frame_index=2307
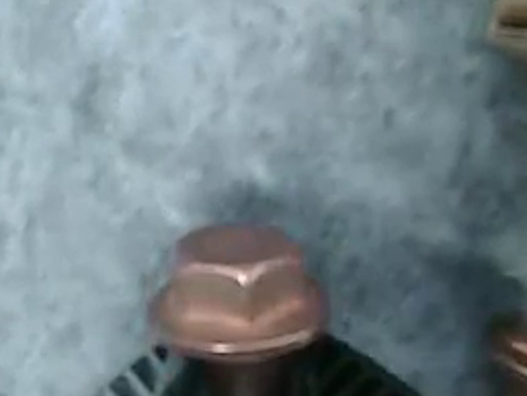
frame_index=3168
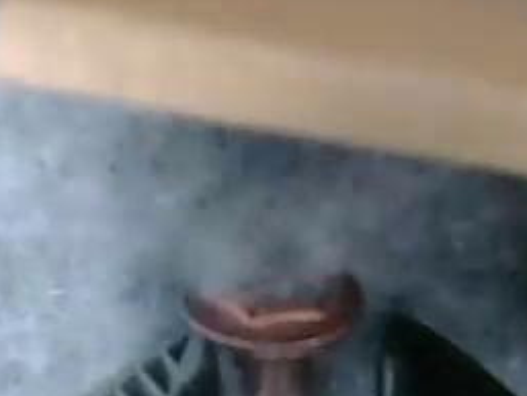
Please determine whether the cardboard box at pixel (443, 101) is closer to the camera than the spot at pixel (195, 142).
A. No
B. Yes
B. Yes

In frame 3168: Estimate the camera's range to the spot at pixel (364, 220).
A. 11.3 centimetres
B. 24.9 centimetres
A. 11.3 centimetres

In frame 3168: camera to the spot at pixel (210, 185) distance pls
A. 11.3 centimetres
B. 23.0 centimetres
A. 11.3 centimetres

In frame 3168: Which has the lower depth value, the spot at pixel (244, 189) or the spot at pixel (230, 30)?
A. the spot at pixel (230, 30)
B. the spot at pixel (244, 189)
A. the spot at pixel (230, 30)

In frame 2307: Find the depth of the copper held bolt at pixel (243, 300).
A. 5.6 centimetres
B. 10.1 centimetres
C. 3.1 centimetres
B. 10.1 centimetres

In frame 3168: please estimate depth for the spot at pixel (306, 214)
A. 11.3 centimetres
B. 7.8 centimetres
A. 11.3 centimetres

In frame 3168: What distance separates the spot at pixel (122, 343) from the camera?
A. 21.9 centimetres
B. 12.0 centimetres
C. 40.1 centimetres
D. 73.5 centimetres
B. 12.0 centimetres

